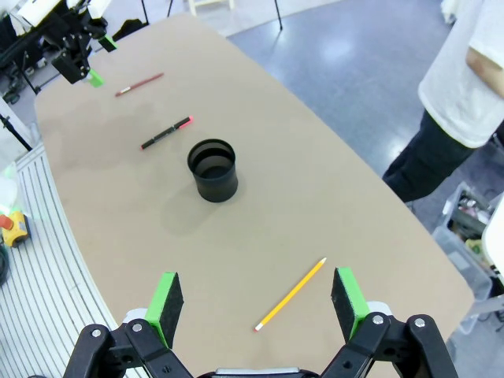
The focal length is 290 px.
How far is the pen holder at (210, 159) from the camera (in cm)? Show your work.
Actual size ≈ 12.1 cm
Opposite edges: (203, 140), (227, 199)
Size in pixels = sqrt((227 - 203)^2 + (199 - 140)^2) = 64 px
Distance from the camera = focal length * actual size / size in pixels = 290 * 12.1 / 64 = 54.8 cm
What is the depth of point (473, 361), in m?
1.17
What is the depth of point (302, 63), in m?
2.07
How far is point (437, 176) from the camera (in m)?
0.92
